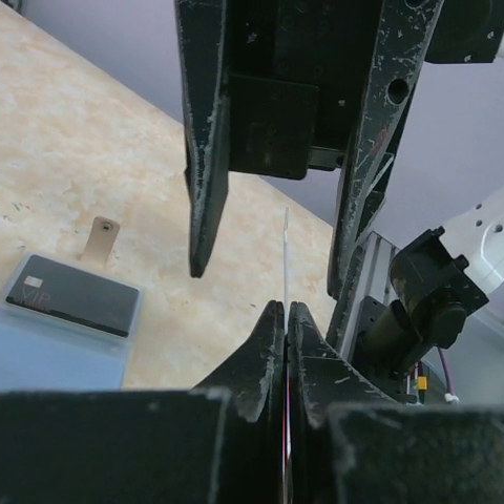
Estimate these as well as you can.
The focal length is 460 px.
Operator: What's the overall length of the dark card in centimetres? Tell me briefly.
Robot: Estimated 8.6 cm.
